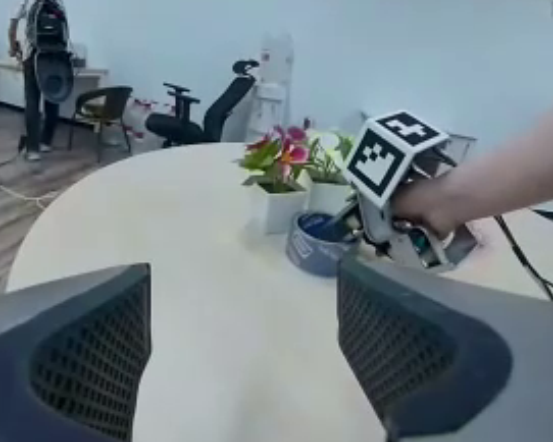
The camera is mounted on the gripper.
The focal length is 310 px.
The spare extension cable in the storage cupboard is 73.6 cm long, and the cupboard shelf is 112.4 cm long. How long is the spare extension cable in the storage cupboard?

The spare extension cable is 73.6 cm long.

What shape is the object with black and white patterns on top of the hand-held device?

A cube

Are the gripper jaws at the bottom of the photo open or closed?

Open

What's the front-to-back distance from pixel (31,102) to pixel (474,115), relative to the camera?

The gap is 0.67 m.

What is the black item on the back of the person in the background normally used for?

It is a backpack, used for carrying belongings.

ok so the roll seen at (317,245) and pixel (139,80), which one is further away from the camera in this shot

Pixel (139,80) is further away.

